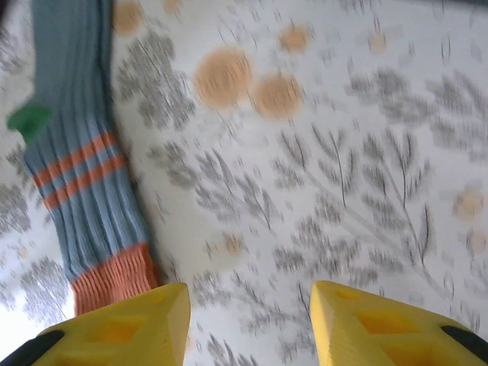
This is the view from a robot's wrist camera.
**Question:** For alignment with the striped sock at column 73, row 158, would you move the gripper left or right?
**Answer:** left

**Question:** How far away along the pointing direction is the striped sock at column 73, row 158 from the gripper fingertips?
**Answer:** 14.7 cm

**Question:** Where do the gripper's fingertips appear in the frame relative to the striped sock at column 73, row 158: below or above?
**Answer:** below

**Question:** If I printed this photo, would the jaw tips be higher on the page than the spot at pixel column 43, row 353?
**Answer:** yes

